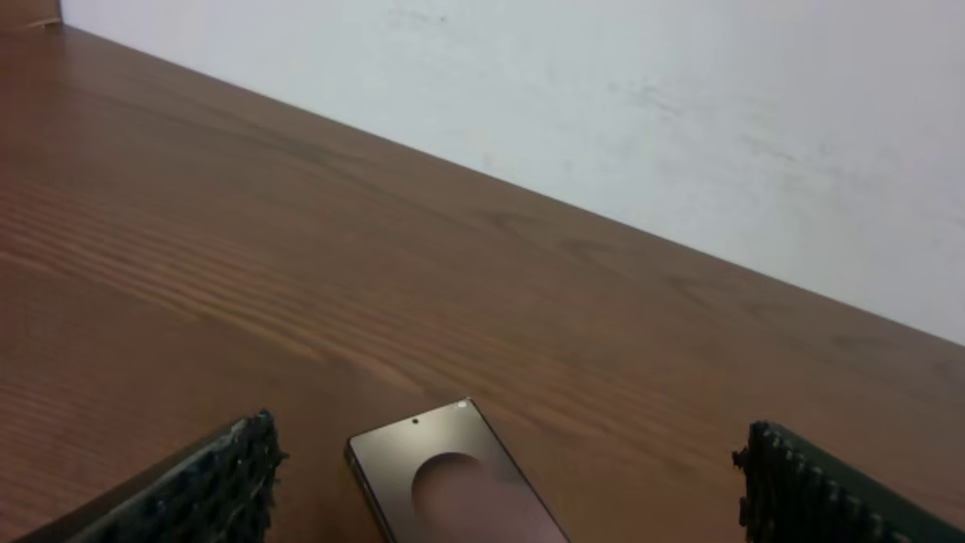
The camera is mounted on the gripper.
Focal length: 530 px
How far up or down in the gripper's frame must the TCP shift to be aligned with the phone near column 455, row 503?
143 mm down
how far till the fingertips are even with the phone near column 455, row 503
105 mm
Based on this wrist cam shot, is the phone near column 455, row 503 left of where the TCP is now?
yes
